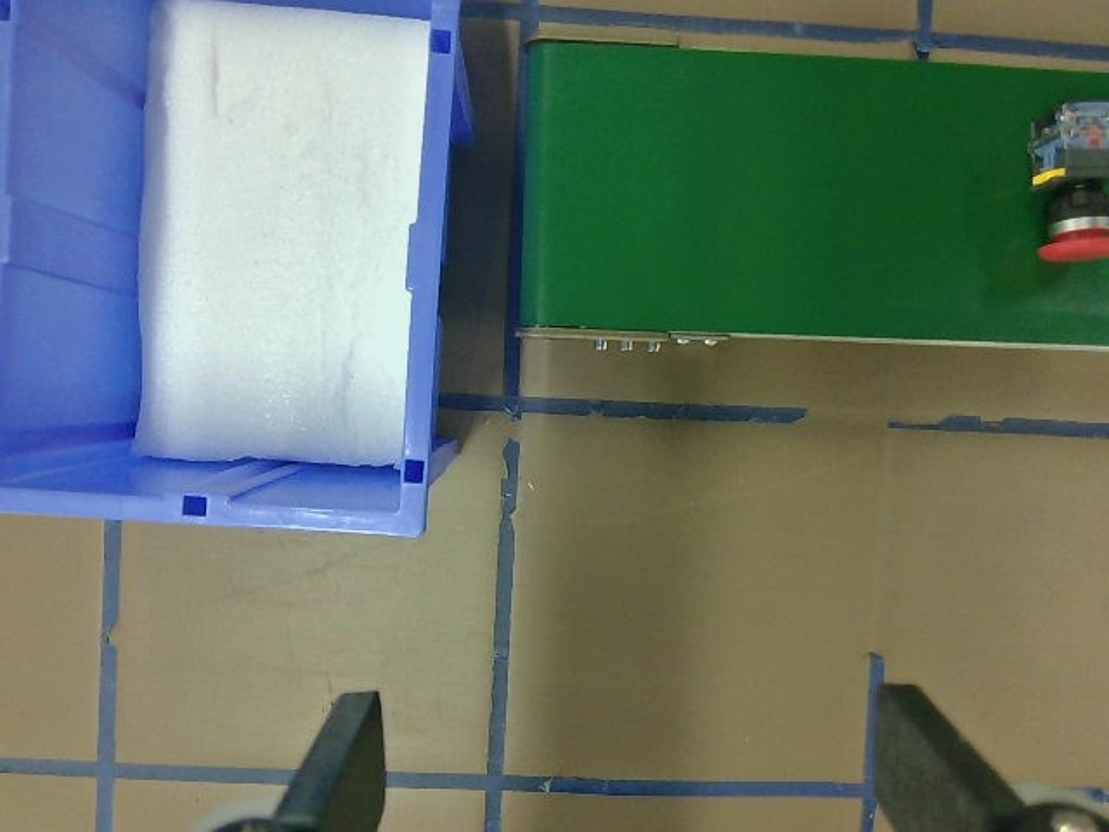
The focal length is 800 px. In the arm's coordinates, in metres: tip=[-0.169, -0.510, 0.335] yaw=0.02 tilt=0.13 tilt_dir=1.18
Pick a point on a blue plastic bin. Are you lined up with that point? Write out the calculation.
Blue plastic bin: at (71, 52)
Going straight down, the gripper lands at: (556, 515)
Error right in the picture ≈ -0.234 m
Error up in the picture ≈ 0.240 m
Picture right, in the arm's axes = (cos(yaw), sin(yaw)) = (cos(0.02), sin(0.02)) = (1.000, 0.020)
Picture up, in the arm's axes = (-sin(yaw), cos(yaw)) = (-0.020, 1.000)
Move = error right × picture right + error up × picture up = -0.234 × (1.000, 0.020) + 0.240 × (-0.020, 1.000) = (-0.239, 0.235) m
Target = tip + move = (-0.169, -0.510) + (-0.239, 0.235) = (-0.408, -0.275) m
Length of the move = √((-0.239)² + 0.235²) = 0.335 m
Lined up (within 0.02 m)? 0.335 ≥ 0.02, so no
